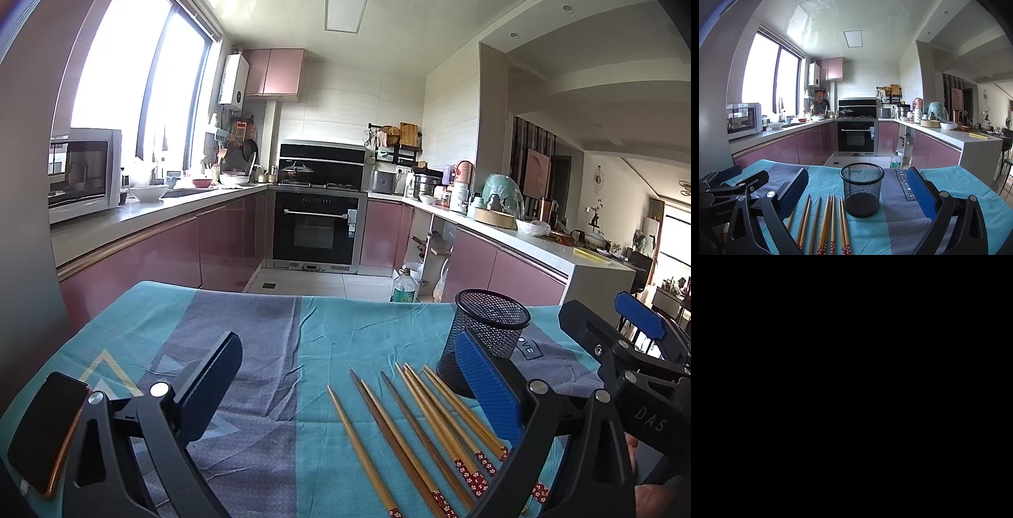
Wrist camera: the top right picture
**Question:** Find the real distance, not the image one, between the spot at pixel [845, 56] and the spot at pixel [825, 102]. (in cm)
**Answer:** 122cm

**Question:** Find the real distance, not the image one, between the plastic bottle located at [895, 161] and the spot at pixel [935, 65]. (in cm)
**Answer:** 275cm

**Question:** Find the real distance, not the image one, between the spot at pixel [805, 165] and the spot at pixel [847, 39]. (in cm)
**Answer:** 221cm

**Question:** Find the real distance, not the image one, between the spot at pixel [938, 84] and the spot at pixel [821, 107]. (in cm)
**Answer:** 321cm

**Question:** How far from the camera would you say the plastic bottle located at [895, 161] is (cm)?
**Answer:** 172cm

